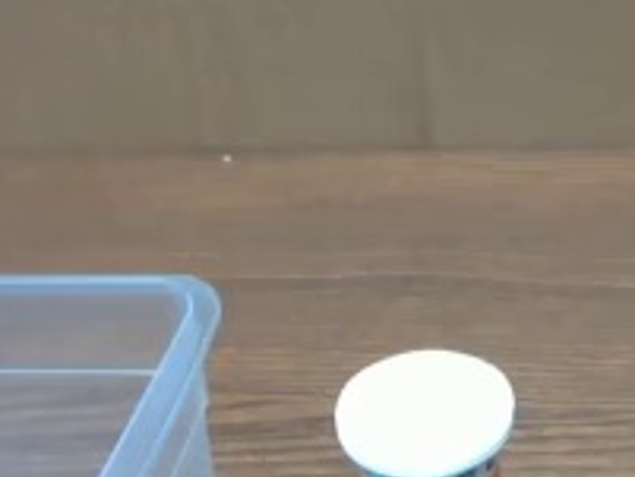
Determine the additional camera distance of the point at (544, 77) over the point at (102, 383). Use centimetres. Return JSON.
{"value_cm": 25.2}

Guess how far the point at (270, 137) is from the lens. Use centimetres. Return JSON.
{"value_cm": 66.3}

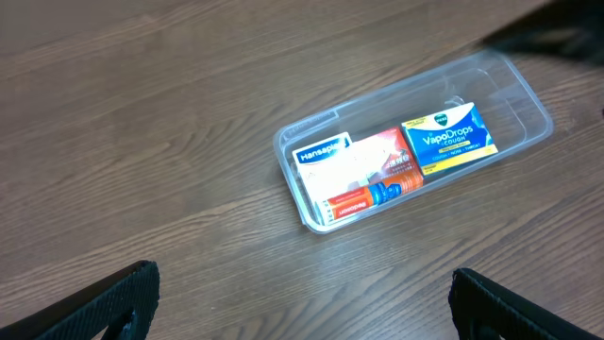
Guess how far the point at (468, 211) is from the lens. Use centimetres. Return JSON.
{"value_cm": 43.2}

